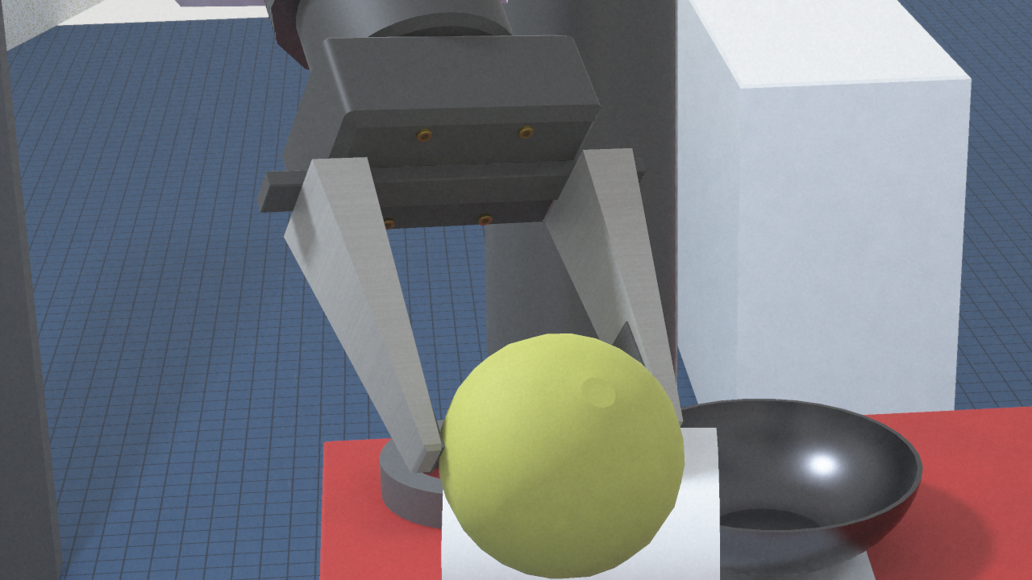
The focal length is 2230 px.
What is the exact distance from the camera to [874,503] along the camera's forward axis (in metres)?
1.34

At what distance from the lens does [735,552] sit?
124.4cm

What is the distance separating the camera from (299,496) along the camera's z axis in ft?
10.47

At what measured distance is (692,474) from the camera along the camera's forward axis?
3.079 feet

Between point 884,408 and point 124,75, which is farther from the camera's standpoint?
point 124,75

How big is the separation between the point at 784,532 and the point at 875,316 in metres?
1.83

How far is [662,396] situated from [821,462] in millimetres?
766

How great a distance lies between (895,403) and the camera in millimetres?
3075

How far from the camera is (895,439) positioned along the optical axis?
4.408 ft

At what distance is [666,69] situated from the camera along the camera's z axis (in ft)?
3.02

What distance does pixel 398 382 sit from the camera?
63.5cm

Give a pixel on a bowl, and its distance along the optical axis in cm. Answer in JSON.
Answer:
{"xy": [804, 482], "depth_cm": 137.8}

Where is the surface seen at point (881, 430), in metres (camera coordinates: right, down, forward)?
(0.222, 0.085, 1.355)

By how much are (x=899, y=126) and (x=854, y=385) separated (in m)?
0.37

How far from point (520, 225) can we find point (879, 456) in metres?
0.50

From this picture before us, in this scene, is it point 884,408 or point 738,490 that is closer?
point 738,490

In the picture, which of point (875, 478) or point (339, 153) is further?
point (875, 478)

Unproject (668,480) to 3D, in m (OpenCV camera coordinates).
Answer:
(0.043, 0.053, 0.624)
